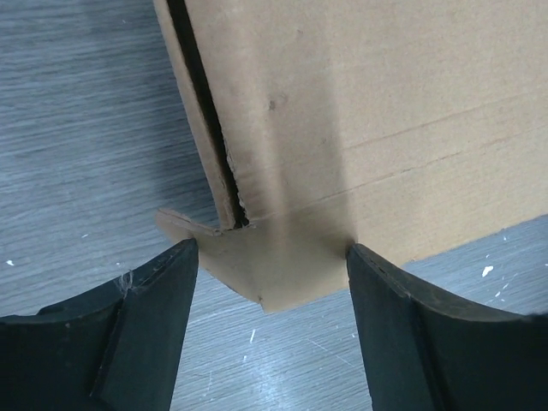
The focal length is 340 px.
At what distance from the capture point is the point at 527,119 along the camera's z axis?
0.473 ft

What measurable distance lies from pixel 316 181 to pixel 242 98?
0.04m

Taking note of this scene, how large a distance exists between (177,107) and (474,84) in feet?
0.43

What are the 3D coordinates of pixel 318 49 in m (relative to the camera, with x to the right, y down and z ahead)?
(0.015, -0.053, 0.112)

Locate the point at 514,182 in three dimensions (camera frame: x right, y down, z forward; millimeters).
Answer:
(111, -11, 154)

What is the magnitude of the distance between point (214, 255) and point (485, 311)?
0.323 ft

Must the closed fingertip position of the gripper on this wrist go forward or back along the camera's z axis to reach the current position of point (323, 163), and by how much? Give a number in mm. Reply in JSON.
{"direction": "back", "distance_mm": 26}

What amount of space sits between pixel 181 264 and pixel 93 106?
8.9 cm

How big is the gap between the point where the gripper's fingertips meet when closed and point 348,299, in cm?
10.2

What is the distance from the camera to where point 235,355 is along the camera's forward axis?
0.21 meters

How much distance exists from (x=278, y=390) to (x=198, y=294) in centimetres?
9.8

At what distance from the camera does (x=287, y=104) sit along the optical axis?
114 millimetres

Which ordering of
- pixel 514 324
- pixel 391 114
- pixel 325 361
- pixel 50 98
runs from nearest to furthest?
pixel 514 324 → pixel 391 114 → pixel 50 98 → pixel 325 361

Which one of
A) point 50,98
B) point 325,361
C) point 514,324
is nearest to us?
point 514,324

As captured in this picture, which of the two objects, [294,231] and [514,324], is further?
[294,231]

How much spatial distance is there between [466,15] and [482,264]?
0.626ft

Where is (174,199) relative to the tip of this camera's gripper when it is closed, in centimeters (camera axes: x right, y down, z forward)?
(-5.0, -2.1, 2.6)

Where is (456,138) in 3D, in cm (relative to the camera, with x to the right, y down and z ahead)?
(7.5, -2.8, 13.7)

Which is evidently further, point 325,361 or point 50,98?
point 325,361

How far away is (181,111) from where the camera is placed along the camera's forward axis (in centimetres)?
16.5

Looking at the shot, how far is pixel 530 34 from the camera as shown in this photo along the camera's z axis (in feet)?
0.44

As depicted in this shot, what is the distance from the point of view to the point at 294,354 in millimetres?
226

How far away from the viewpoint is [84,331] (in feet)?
0.20

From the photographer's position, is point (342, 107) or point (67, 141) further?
point (67, 141)

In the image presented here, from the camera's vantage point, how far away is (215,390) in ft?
0.71

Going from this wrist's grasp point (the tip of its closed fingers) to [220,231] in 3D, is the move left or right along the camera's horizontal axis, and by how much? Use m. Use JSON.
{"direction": "left", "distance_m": 0.019}

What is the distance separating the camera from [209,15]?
0.10 m
